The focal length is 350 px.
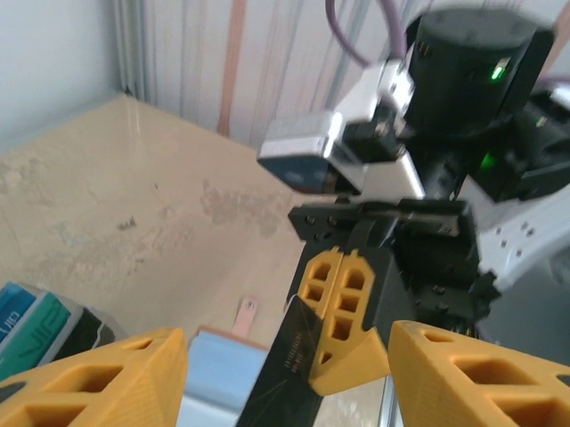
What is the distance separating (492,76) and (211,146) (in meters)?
0.618

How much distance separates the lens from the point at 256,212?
624 millimetres

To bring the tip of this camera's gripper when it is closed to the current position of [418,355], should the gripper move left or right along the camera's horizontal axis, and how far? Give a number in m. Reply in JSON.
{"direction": "right", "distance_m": 0.029}

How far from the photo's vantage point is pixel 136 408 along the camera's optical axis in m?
0.066

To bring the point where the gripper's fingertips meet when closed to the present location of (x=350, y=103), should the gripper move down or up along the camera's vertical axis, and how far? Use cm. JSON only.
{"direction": "up", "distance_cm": 8.2}

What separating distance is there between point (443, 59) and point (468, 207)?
0.080m

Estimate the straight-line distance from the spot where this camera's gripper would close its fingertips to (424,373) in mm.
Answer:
36

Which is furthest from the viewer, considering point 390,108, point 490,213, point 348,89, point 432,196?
point 348,89

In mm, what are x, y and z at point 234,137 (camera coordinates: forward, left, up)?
(849, 114, 180)

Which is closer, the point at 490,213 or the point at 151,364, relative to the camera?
the point at 151,364

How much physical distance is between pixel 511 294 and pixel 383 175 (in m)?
0.600

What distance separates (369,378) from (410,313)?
4.1 centimetres

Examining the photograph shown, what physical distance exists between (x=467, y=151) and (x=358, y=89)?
120 mm

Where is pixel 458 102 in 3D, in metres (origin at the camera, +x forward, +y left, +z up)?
(0.192, -0.099, 0.061)

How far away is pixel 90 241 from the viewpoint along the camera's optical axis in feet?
1.651

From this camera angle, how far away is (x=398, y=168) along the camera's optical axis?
0.164 metres

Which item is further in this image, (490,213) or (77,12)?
(77,12)

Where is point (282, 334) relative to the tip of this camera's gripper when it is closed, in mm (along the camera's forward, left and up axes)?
(50, 0, -17)

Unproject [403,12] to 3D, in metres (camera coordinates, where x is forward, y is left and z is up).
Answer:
(0.571, -0.203, 0.330)

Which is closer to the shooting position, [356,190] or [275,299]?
[356,190]

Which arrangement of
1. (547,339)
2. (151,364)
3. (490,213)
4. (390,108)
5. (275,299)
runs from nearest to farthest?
(151,364) → (390,108) → (490,213) → (275,299) → (547,339)

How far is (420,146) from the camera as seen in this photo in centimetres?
22.5

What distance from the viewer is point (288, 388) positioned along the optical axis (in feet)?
0.475

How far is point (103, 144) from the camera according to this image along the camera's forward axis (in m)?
0.664

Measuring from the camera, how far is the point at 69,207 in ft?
1.766

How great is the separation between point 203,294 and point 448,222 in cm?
38.5

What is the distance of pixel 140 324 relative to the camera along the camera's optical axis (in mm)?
433
